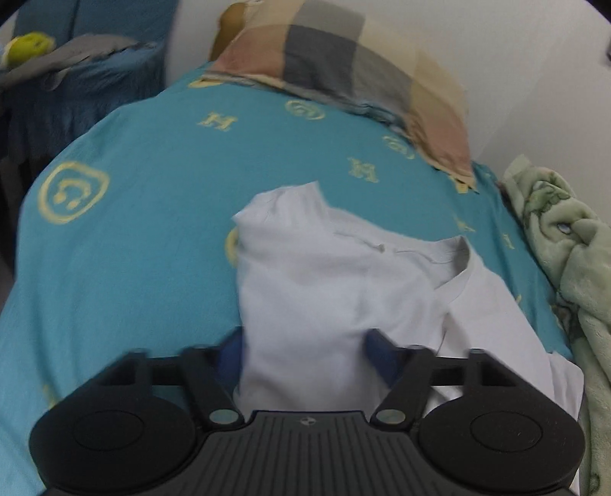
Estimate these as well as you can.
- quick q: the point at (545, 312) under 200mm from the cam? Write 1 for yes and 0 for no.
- 0
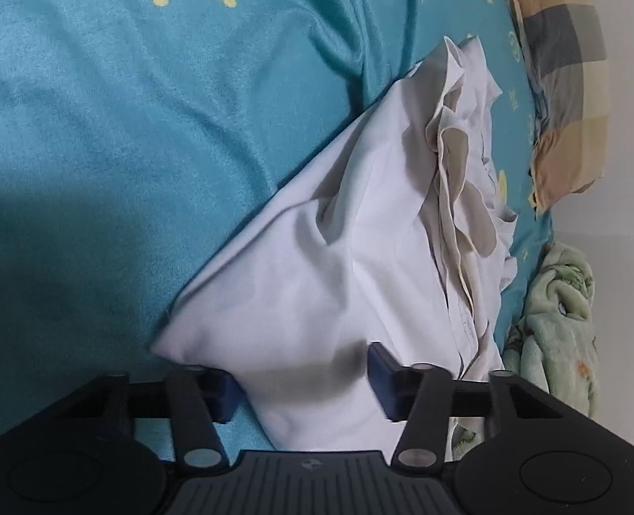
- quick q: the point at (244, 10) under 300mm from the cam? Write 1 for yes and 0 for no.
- 1
